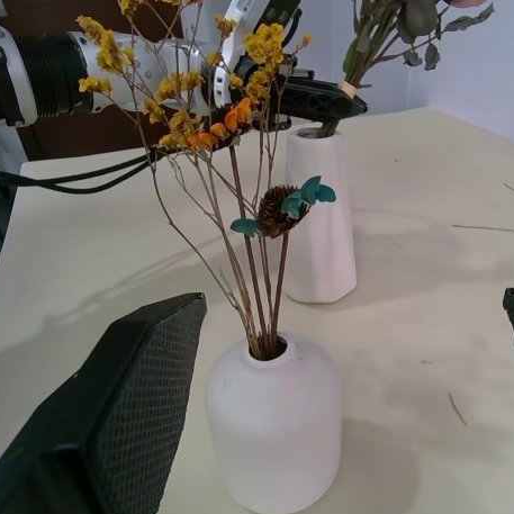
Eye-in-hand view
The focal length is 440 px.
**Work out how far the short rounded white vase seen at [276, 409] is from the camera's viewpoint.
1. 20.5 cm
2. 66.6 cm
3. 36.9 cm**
1.

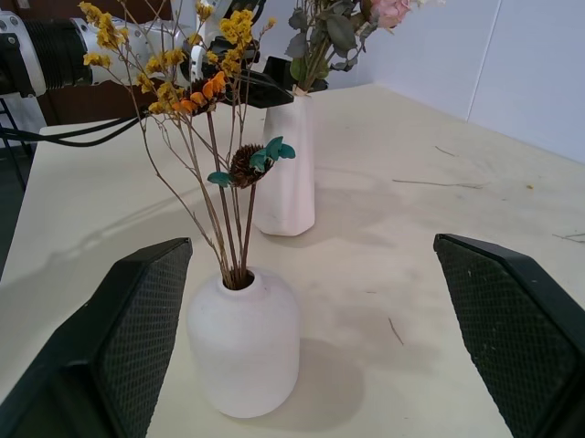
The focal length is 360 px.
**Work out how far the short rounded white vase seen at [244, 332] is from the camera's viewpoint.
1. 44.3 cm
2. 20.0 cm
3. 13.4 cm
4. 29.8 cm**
2.

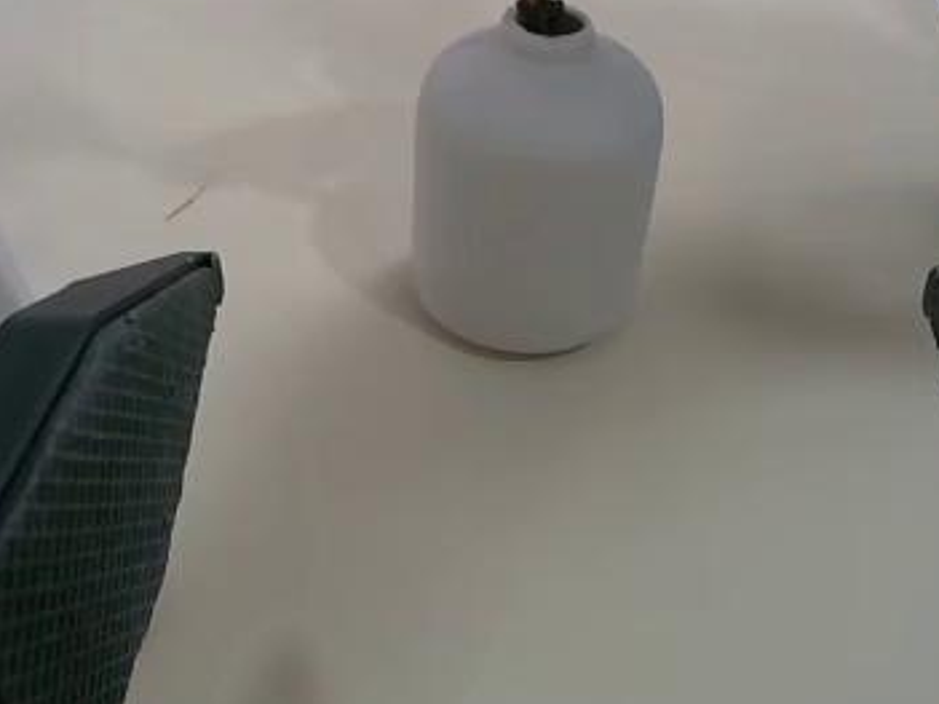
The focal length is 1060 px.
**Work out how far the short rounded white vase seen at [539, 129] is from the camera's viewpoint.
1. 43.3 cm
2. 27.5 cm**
2.

